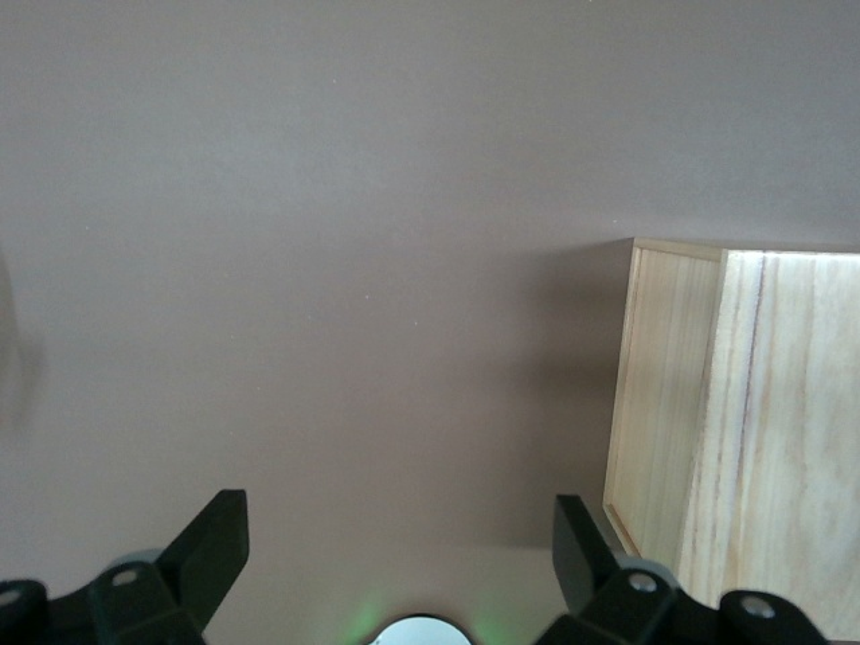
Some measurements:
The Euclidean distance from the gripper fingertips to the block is 382mm.
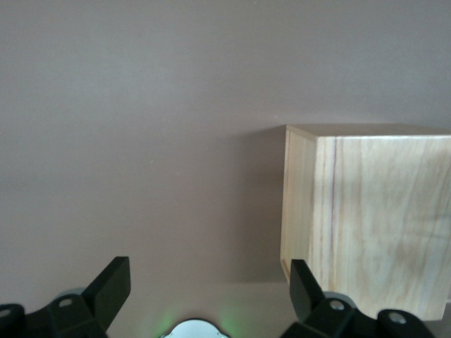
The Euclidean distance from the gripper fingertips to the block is 369mm.
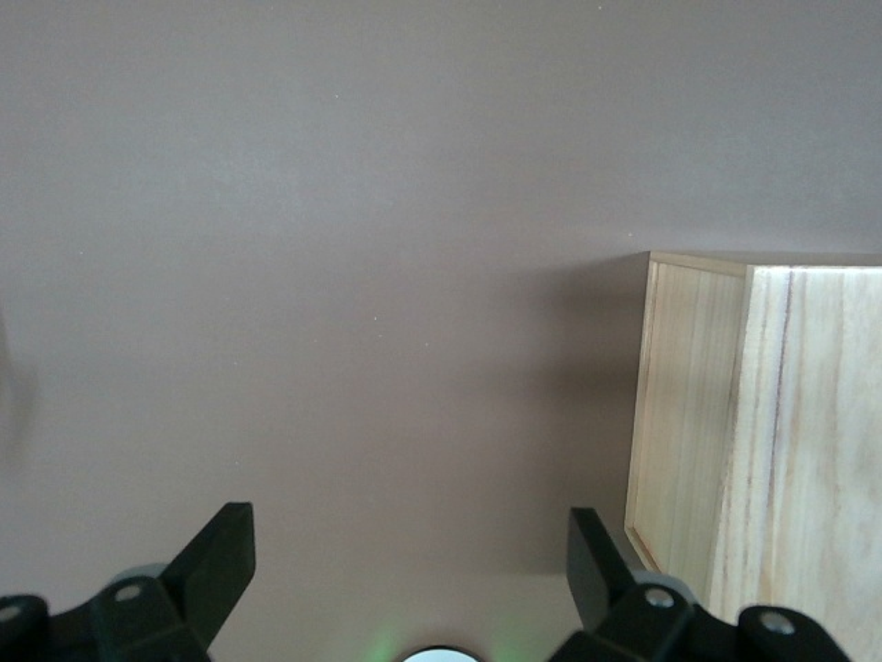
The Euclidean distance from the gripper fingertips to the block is 375mm.
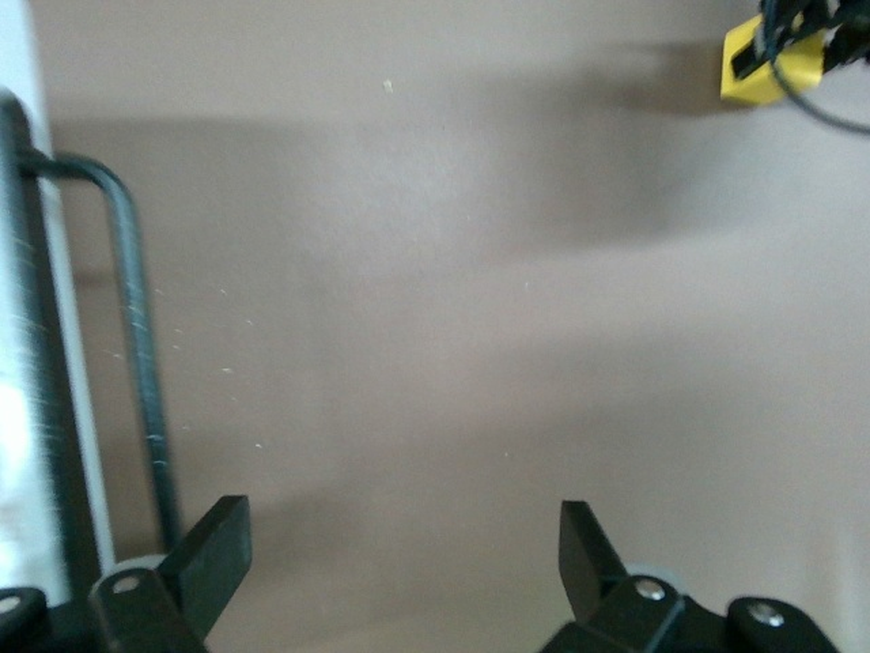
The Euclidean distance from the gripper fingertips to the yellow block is 436mm.
